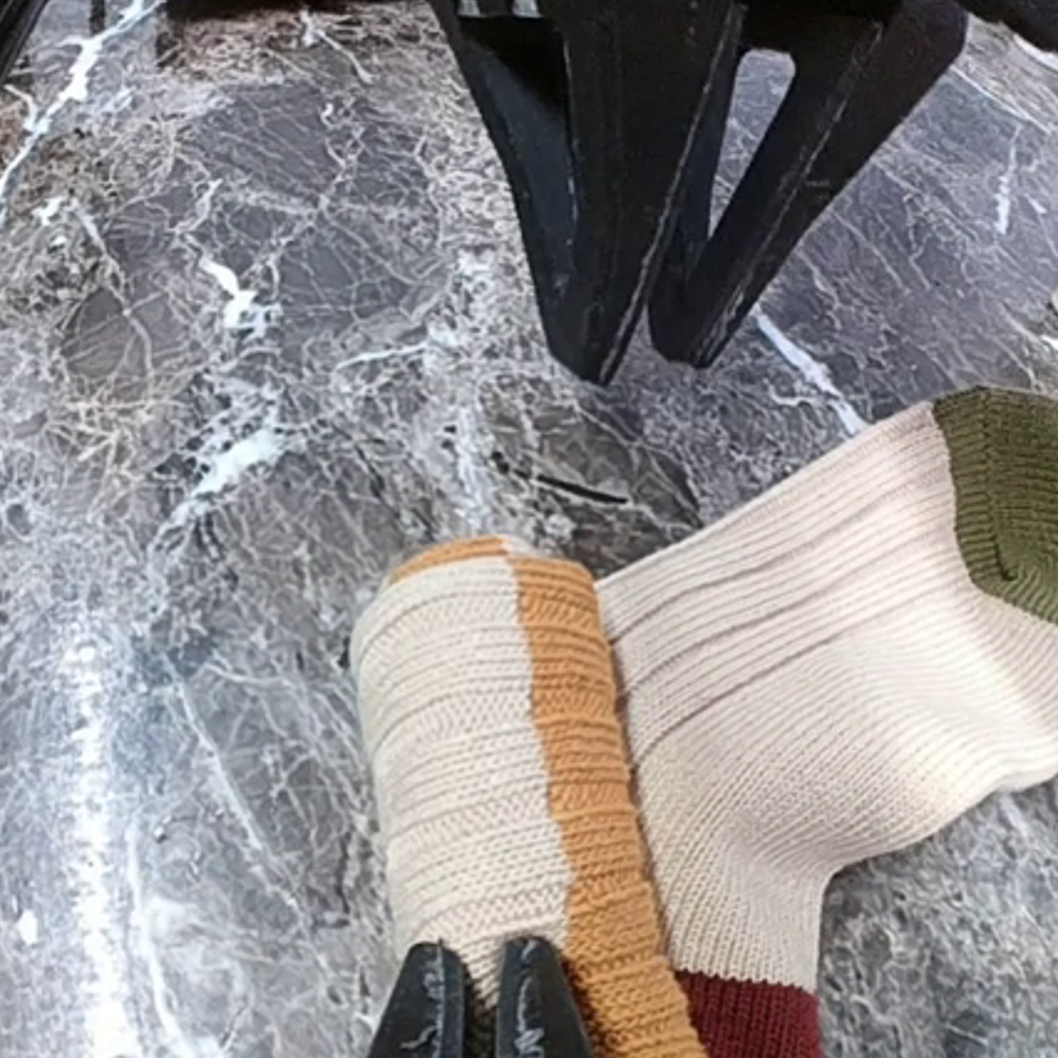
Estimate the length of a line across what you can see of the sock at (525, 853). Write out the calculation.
Real size ≈ 3.1 cm
Opposite edges: (390, 888), (636, 826)
Size in pixels = √((636 - 390)² + (888 - 826)²) = 254 px
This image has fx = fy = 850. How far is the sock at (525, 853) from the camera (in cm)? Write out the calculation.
Depth = focal length · real size / size in pixels = 850 · 3.1 / 254 = 10.4 cm
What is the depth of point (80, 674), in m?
0.13
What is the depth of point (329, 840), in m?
0.12
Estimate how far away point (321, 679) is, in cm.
13.3
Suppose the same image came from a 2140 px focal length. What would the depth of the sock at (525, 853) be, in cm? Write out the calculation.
Depth = focal length · real size / size in pixels = 2140 · 3.1 / 254 = 26.1 cm
